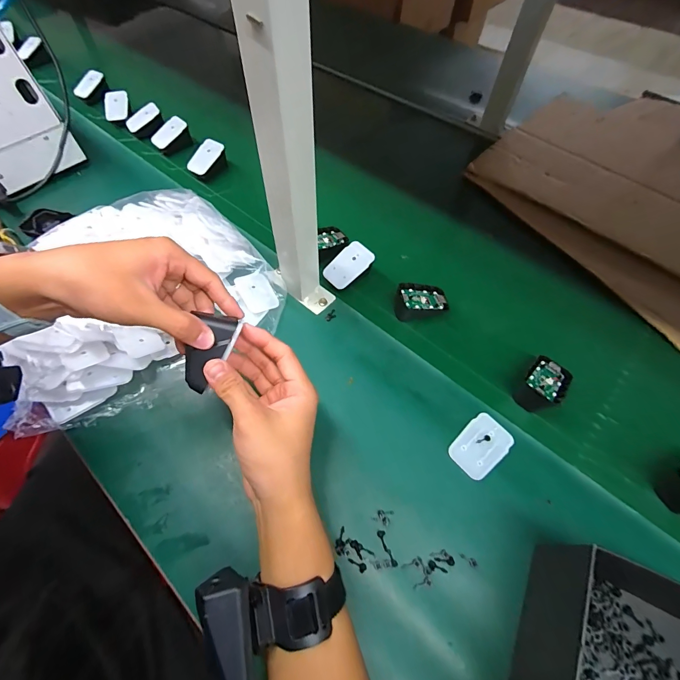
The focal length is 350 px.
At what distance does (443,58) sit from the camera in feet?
2.915

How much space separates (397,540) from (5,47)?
0.813m

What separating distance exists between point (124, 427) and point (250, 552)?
0.201 meters

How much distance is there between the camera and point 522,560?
339mm

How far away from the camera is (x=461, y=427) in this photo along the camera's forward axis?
1.311ft

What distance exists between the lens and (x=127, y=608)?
439 millimetres

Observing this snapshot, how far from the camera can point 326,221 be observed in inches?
21.60

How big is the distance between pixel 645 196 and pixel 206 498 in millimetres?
792

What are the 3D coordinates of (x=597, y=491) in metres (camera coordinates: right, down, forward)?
(0.263, 0.155, 0.376)

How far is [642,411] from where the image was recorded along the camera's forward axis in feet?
1.404

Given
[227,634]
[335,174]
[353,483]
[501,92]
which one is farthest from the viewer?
[501,92]

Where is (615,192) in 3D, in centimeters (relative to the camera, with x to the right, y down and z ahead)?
(46.0, -24.7, 59.9)

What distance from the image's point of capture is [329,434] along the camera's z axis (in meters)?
0.405

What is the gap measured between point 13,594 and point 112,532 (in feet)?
0.351

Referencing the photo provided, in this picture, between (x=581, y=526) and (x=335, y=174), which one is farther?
(x=335, y=174)

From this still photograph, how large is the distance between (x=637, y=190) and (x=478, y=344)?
1.413 feet

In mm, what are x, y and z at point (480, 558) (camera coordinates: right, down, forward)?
(130, 204, 339)

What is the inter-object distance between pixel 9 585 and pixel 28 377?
0.828 feet

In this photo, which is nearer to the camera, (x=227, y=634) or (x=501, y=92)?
(x=227, y=634)

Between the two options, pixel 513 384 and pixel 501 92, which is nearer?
pixel 513 384

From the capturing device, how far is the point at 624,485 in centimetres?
38.9

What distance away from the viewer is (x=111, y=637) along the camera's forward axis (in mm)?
420

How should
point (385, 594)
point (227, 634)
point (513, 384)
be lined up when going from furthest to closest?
1. point (513, 384)
2. point (385, 594)
3. point (227, 634)
